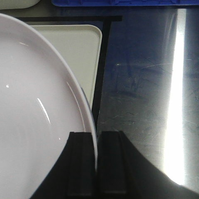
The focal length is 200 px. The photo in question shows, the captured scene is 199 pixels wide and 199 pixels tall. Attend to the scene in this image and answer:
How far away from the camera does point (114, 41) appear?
386 millimetres

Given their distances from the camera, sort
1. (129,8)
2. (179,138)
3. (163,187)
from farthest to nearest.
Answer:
(129,8)
(179,138)
(163,187)

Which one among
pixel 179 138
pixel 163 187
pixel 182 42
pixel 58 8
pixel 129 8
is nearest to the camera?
pixel 163 187

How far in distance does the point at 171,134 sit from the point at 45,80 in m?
0.202

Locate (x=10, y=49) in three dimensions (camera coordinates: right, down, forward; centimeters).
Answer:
(-7.0, -3.9, 15.9)

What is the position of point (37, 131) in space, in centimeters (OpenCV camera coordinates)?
(-4.7, 2.5, 15.9)

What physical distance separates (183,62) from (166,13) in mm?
126

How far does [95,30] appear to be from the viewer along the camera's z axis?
39.8cm

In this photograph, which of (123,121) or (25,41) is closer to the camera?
(25,41)

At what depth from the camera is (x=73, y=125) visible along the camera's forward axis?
0.147 m

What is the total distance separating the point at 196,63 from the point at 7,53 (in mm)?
292

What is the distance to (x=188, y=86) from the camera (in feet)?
1.048

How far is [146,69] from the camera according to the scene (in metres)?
0.345

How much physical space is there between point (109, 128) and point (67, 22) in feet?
0.849

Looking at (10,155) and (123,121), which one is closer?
(10,155)

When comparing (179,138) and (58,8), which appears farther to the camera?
(58,8)

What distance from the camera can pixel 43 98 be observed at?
157 mm

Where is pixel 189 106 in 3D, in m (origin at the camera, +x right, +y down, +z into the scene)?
(0.132, 0.009, 0.304)

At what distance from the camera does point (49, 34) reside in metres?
0.415

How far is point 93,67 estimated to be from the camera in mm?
359

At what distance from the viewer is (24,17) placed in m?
0.461

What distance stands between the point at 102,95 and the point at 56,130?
0.598ft

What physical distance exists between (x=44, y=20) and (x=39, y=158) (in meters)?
0.370
